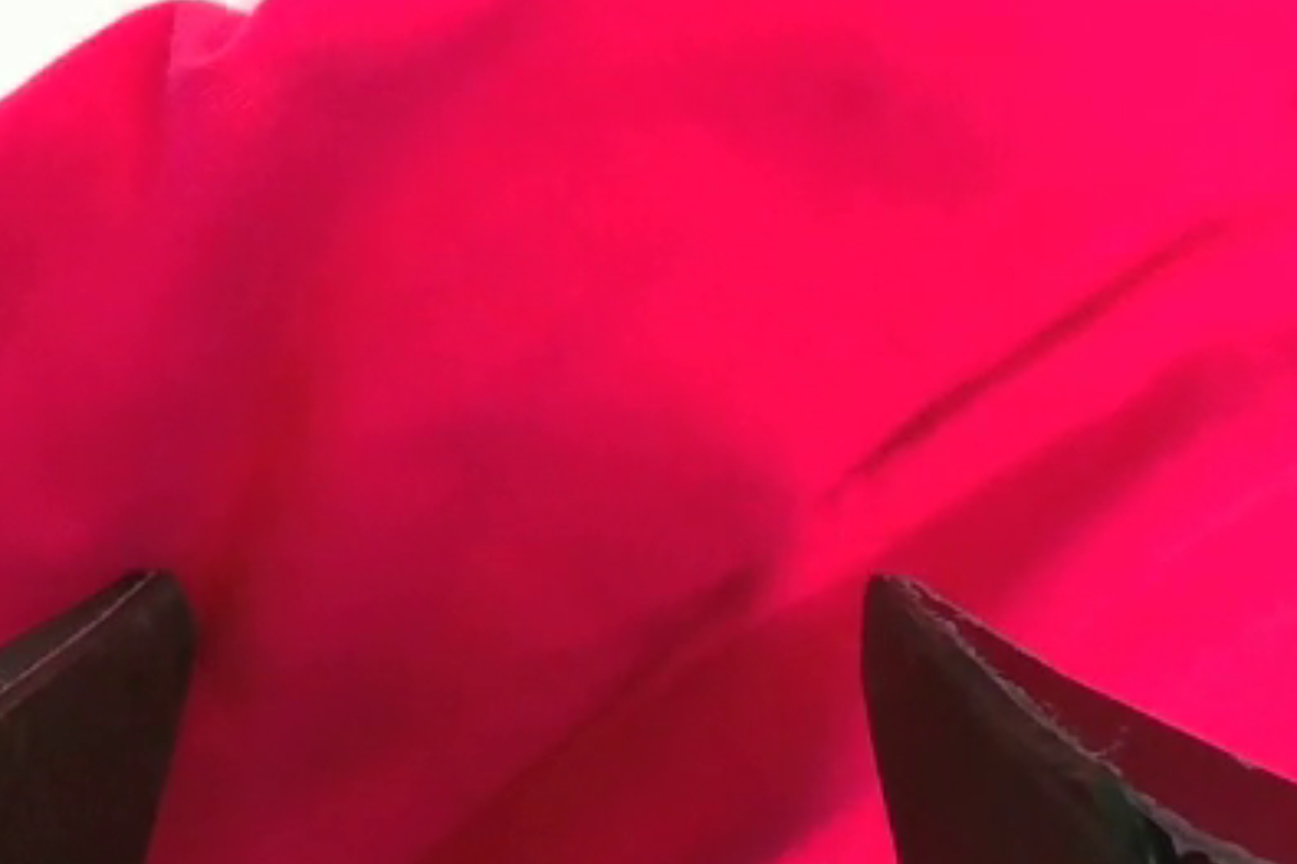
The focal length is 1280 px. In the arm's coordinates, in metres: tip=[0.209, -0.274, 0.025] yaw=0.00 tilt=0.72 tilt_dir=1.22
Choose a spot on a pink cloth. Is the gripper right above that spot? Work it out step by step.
Pink cloth: at (967, 96)
Where the gripper would land: (505, 590)
Offset right in the picture ≈ 0.060 m
Offset up in the picture ≈ 0.059 m
Picture right, in the arm's axes = (cos(yaw), sin(yaw)) = (cos(0.00), sin(0.00)) = (1.000, 0.000)
Picture up, in the arm's axes = (-sin(yaw), cos(yaw)) = (0.000, 1.000)
Move = offset right · picture right + offset up · picture up = 0.060 · (1.000, 0.000) + 0.059 · (0.000, 1.000) = (0.060, 0.059) m
Goal = tip + move = (0.209, -0.274) + (0.060, 0.059) = (0.269, -0.215) m
Length of the move = √(0.060² + 0.059²) = 0.084 m
Lined up (within 0.02 m)? 0.084 ≥ 0.02, so no
